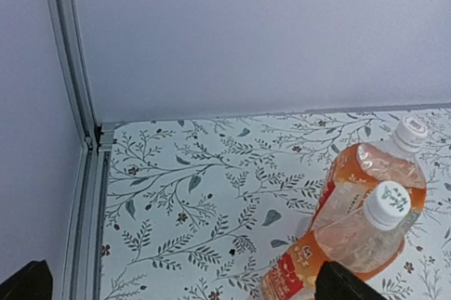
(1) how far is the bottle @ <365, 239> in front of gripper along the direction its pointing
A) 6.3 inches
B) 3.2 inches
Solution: B
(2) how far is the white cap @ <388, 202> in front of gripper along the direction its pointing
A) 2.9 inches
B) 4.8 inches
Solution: A
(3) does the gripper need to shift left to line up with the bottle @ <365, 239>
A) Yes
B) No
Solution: B
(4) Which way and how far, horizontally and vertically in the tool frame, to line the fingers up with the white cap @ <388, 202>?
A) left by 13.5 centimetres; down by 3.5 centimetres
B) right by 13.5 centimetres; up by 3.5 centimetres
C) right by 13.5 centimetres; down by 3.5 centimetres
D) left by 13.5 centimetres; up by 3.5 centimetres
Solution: C
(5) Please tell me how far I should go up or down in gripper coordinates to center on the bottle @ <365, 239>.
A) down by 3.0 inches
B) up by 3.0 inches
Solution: A
